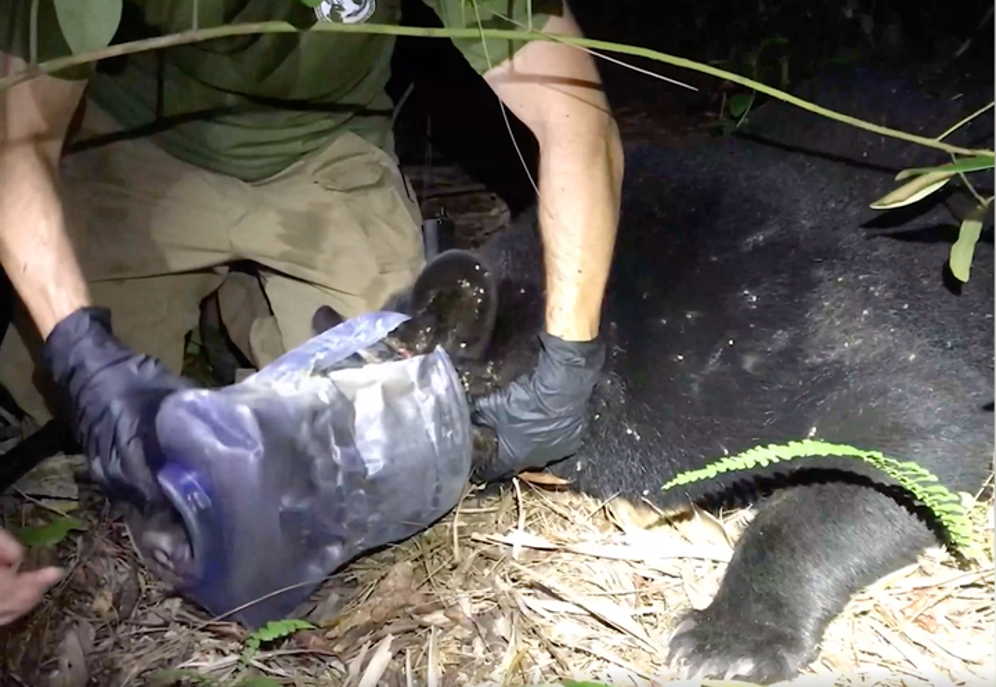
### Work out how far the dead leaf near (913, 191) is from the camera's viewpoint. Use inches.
Depth: 51.8 in.

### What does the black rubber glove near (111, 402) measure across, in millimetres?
109 mm

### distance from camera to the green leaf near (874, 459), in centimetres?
Close to 136.3 cm.

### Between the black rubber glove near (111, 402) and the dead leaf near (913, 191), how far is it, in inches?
It comes to 29.0 in.

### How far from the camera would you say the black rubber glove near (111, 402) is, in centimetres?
It's roughly 133.3 cm from the lens.

